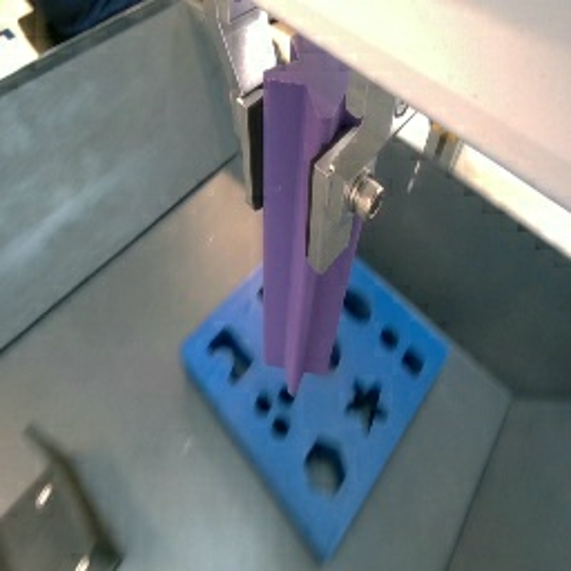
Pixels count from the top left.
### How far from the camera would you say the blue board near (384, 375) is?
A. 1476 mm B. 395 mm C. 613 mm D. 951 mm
B

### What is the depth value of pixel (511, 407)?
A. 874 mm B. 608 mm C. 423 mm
C

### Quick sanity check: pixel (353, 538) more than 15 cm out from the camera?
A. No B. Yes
B

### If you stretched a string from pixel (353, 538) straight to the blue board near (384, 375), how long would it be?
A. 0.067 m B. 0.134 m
B

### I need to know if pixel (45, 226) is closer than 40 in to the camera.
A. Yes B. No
A

